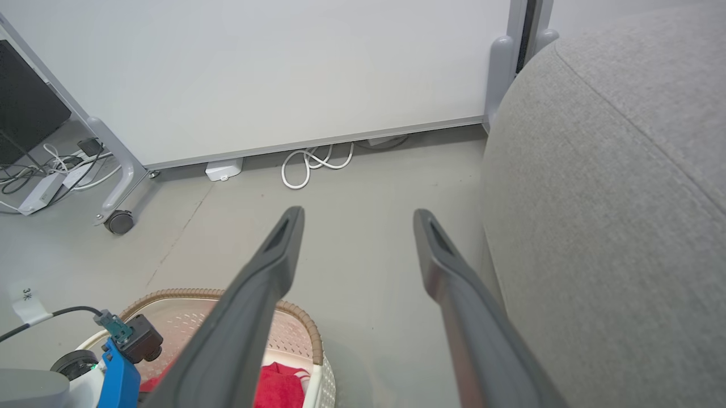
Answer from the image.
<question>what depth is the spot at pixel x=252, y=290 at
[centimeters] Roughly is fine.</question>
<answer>7 cm.</answer>
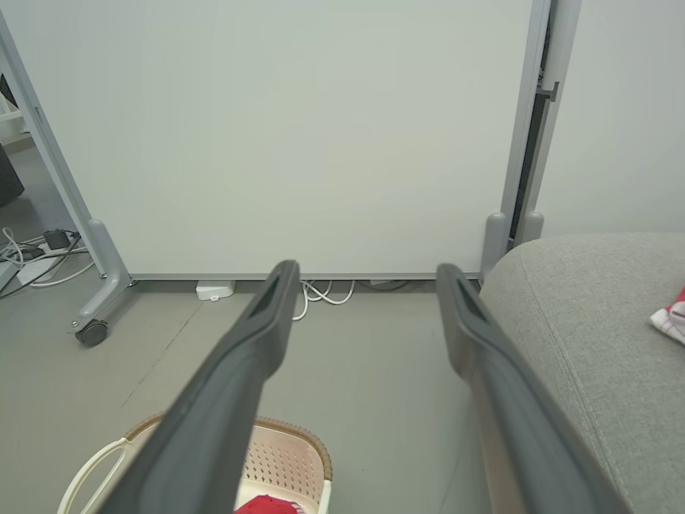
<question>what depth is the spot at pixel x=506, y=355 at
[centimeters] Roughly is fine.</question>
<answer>7 cm.</answer>
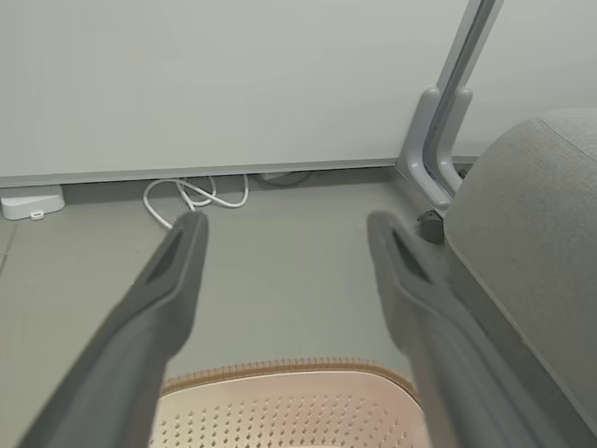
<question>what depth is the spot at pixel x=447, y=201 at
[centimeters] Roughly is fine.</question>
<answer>82 cm.</answer>
